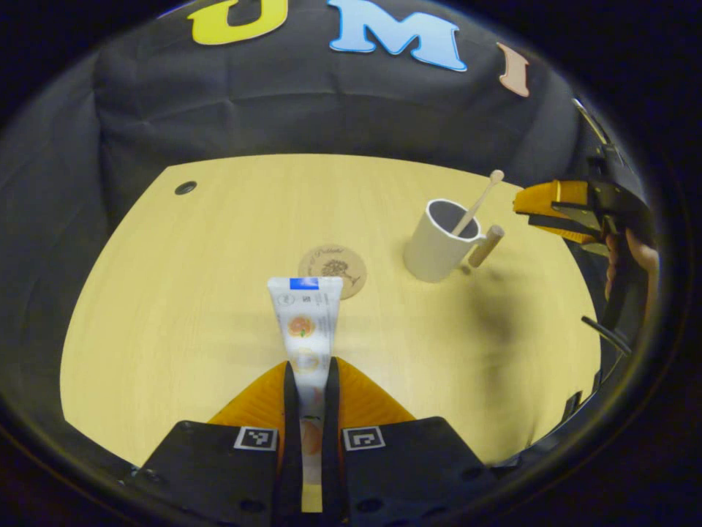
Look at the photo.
Given 70cm, is pixel column 326, row 179 nearer the camera than that?
Answer: Yes.
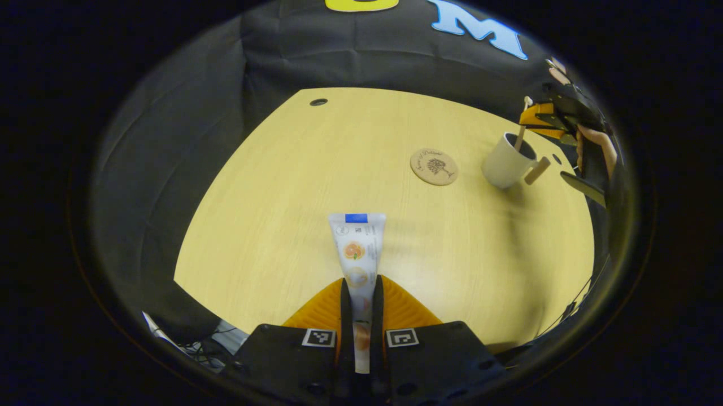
Given 71cm, is pixel column 343, row 107 nearer the camera than that?
Answer: Yes.
